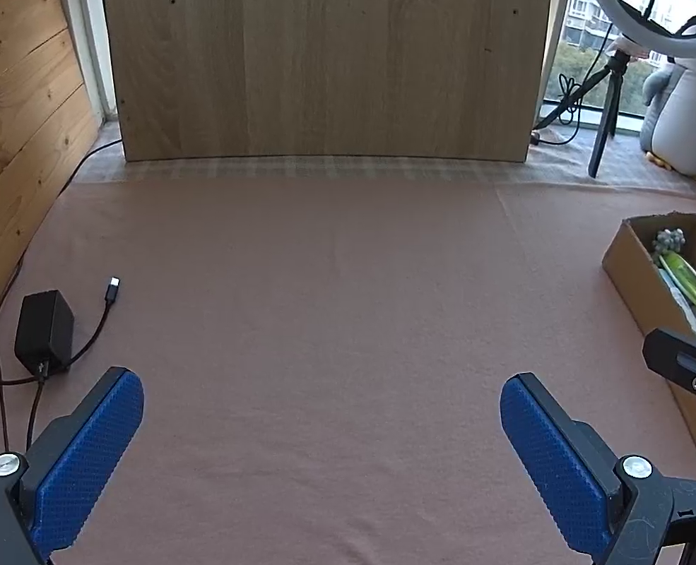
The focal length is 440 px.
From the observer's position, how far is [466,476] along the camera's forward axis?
283mm

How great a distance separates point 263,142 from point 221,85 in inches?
3.56

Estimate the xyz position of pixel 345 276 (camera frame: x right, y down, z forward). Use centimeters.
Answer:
(-0.2, -0.5, 40.2)

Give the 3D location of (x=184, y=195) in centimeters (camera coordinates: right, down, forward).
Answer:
(-18.9, -9.9, 47.0)

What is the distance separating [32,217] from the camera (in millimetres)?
403

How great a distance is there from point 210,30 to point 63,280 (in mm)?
323

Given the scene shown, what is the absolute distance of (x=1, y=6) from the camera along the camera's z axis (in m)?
0.286

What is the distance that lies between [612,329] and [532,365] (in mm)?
108

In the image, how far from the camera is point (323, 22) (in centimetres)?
42.9

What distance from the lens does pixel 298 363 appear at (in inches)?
13.33

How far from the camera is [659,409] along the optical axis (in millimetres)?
313

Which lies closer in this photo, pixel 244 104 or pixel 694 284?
pixel 694 284

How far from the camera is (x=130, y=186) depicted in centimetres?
47.7

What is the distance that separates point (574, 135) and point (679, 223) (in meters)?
0.279

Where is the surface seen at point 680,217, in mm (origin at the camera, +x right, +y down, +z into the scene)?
(400, -66, 404)

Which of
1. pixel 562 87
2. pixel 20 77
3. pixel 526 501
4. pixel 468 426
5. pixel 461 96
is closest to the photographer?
pixel 526 501

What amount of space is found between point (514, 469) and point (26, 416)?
38.6 centimetres

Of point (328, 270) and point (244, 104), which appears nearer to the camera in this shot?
point (328, 270)

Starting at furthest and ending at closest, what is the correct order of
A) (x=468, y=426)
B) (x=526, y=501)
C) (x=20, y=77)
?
(x=20, y=77)
(x=468, y=426)
(x=526, y=501)

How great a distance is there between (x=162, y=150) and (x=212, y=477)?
0.414 m

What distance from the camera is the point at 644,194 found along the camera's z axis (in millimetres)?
536

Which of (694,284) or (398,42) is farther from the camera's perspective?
(398,42)

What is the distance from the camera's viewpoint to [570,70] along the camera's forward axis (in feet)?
1.853
